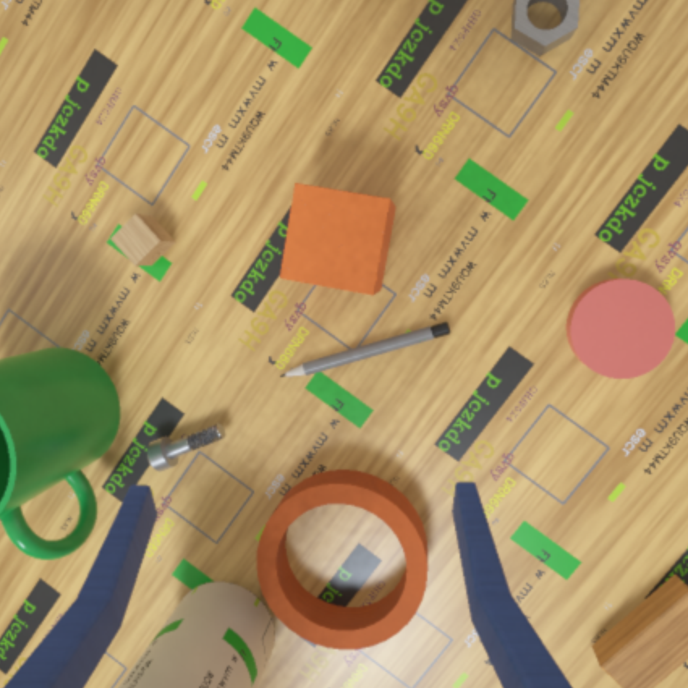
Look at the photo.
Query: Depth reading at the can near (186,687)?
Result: Its depth is about 30.0 centimetres.
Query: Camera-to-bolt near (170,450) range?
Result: It's 37.0 centimetres away.
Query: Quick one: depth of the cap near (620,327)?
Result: That's 32.5 centimetres.
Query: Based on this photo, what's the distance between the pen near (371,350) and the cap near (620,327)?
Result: I'd say 13.8 centimetres.
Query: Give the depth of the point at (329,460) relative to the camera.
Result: The camera is 37.2 centimetres from the point at (329,460).
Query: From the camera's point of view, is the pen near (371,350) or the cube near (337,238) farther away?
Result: The pen, I'd say.
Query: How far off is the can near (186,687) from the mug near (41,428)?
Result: I'd say 14.5 centimetres.
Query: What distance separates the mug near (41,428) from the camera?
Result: 31.2 centimetres.
